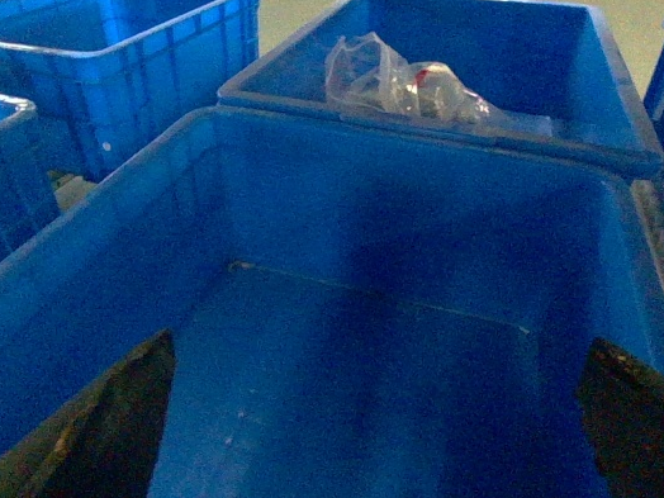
sensor-to-spot at pixel x=260, y=444 distance ... 360 millimetres
the spot at pixel x=160, y=65 vs the spot at pixel x=222, y=228 nearer camera ... the spot at pixel x=222, y=228
depth reading for the spot at pixel x=29, y=465 ... 65 millimetres
camera-to-spot at pixel x=646, y=99 distance ... 725 millimetres
farther of the spot at pixel x=577, y=162 and the spot at pixel x=115, y=147 ... the spot at pixel x=115, y=147
range the spot at pixel x=222, y=228 to the spot at pixel x=115, y=147 ... 213 millimetres
